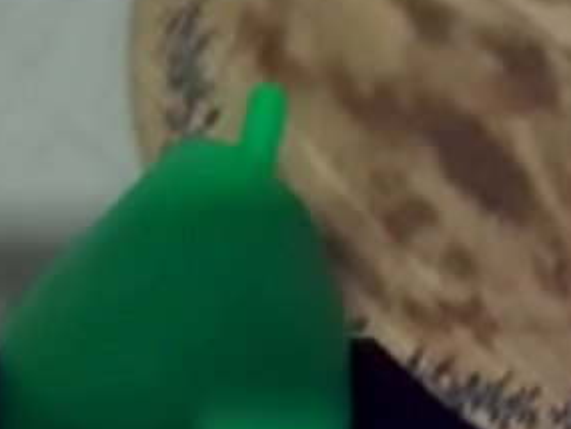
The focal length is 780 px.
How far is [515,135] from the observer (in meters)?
0.296

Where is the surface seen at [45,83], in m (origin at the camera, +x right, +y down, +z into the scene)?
(-0.099, -0.054, 0.308)

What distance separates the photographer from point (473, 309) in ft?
0.994

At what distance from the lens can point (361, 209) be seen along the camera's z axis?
11.88 inches

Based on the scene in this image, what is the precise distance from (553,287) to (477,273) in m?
0.033

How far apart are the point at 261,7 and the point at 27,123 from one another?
109 mm

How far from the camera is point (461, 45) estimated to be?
0.964 feet

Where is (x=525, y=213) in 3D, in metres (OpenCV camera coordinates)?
(0.096, 0.001, 0.299)

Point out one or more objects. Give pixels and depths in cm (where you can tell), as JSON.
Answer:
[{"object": "pear", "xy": [181, 351]}, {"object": "round wooden board", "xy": [519, 79], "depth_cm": 29.4}]

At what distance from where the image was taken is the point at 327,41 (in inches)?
11.68

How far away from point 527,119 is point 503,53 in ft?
0.090

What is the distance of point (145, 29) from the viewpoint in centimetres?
29.9

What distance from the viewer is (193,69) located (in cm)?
29.9

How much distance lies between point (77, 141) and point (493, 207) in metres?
0.170

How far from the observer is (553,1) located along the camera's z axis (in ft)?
0.948
